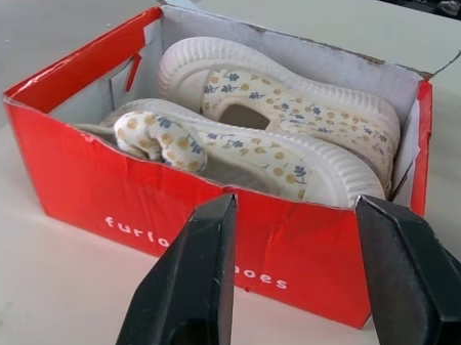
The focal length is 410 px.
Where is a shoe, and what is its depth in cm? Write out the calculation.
Location: (220, 79)
Edge pixels: (165, 54), (396, 150)
Apparent span = sqrt((396 - 165)^2 + (150 - 54)^2) = 250 px
Real span: about 15.9 cm
Depth = focal length * real span / apparent span = 410 * 15.9 / 250 = 26.1 cm
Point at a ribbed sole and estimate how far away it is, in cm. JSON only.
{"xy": [194, 54], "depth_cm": 25.9}
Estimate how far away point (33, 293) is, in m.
0.19
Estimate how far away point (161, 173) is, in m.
0.17
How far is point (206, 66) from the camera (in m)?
0.26
